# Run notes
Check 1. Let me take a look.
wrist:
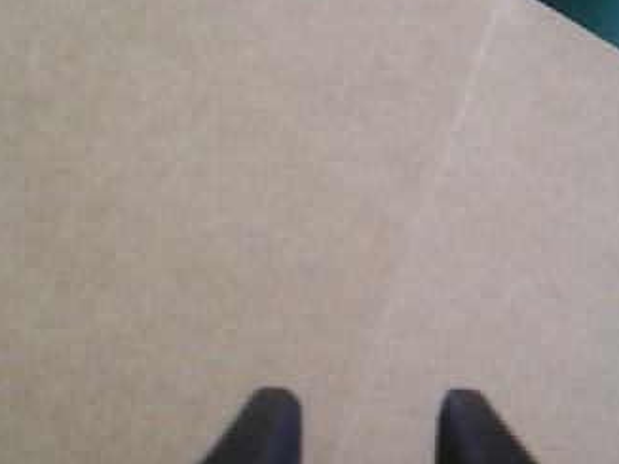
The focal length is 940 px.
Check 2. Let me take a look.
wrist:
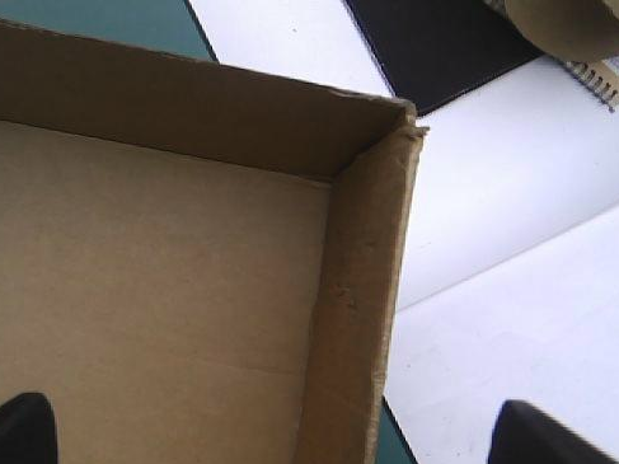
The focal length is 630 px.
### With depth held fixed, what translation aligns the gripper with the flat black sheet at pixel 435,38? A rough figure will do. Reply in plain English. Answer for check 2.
Move the gripper 12 centimetres right and 7 centimetres up.

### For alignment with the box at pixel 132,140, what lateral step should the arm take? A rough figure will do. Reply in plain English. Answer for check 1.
Something like 7 centimetres left.

